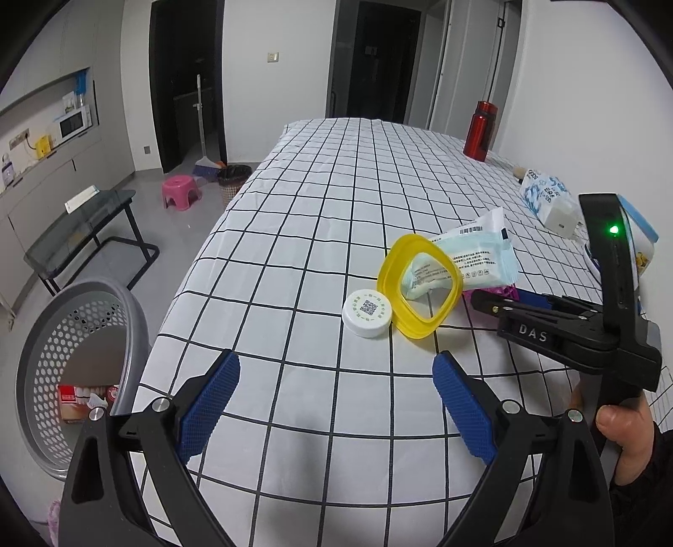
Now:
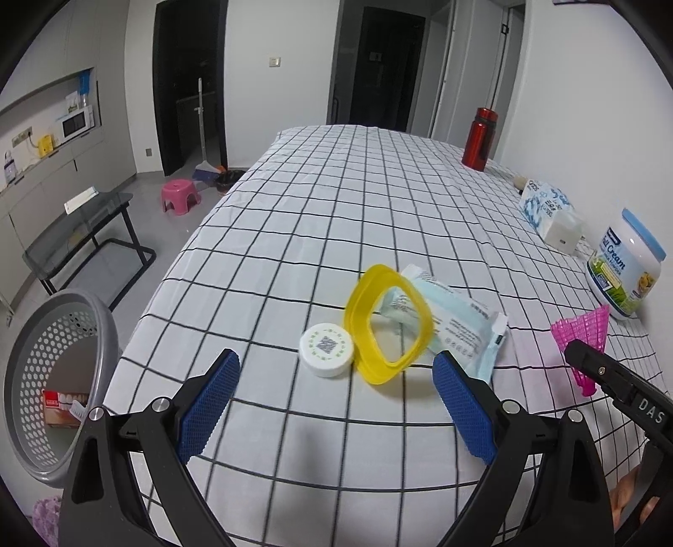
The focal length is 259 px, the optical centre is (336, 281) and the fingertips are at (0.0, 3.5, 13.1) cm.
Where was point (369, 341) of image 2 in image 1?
[402, 304]
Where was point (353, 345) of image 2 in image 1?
[391, 308]
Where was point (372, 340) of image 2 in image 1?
[404, 303]
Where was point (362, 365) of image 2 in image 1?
[400, 324]
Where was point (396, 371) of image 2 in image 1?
[433, 327]
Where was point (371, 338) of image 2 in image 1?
[404, 302]
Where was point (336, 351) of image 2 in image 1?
[377, 313]
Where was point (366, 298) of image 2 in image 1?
[396, 267]
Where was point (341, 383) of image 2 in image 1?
[383, 342]
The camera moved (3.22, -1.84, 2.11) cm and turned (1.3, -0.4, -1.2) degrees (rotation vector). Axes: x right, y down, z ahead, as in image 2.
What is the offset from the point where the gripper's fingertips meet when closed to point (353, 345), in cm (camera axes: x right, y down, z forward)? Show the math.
In image 1: (391, 308)
Lens distortion: small
With the camera's turn undone = (391, 308) rotated by (-1.3, 0.4, 1.2) degrees = (392, 315)
Parallax in x = 392 − 353 = 39 px
Pixels from centre = 392 − 336 = 56 px
Depth = (focal length × move right − pixels from centre × move ahead) / parallax = (259 × 3.22 − 56 × 2.11) / 39 = (833.98 − 118.16) / 39 = 715.82 / 39 = 18.4 cm
Right of the camera ≈ 1.2 cm
Down from the camera ≈ 4.7 cm
Offset = (right, down, depth) − fingertips = (1.2, 4.7, 18.4) − (0.0, 3.5, 13.1) = (1.2, 1.2, 5.3) cm
Would the fingertips close on that exact spot? no
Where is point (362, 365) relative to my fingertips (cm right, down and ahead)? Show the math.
In image 1: (400, 324)
Lens distortion: small
With the camera's turn undone = (400, 324) rotated by (-1.3, 0.4, 1.2) degrees = (401, 332)
Parallax in x = 401 − 362 = 39 px
Pixels from centre = 401 − 336 = 65 px
Depth = (focal length × move right − pixels from centre × move ahead) / parallax = (259 × 3.22 − 65 × 2.11) / 39 = (833.98 − 137.15) / 39 = 696.83 / 39 = 17.9 cm
Right of the camera ≈ 1.8 cm
Down from the camera ≈ 6.1 cm
Offset = (right, down, depth) − fingertips = (1.8, 6.1, 17.9) − (0.0, 3.5, 13.1) = (1.8, 2.6, 4.8) cm
Would the fingertips close on that exact spot? no
